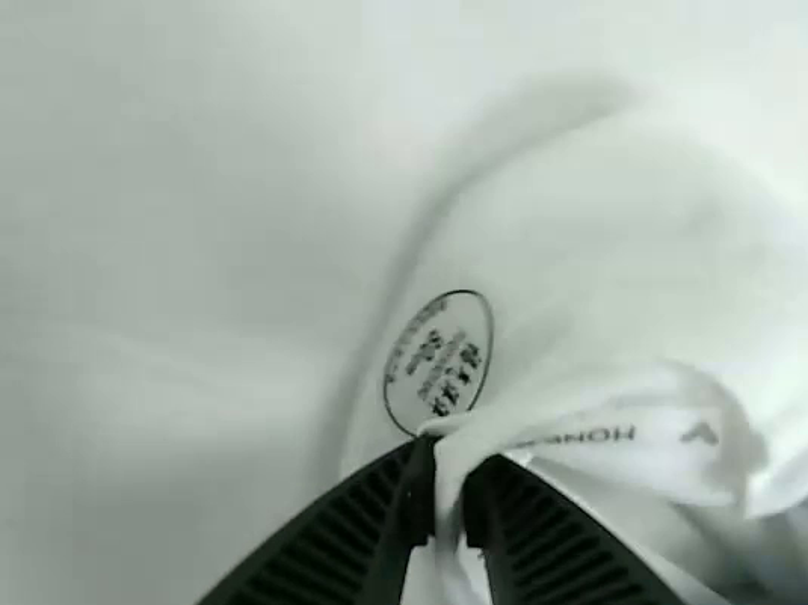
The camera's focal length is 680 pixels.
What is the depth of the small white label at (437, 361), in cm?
13.9
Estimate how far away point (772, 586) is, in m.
0.161
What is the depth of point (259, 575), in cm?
9.3
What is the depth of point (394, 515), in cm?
10.8
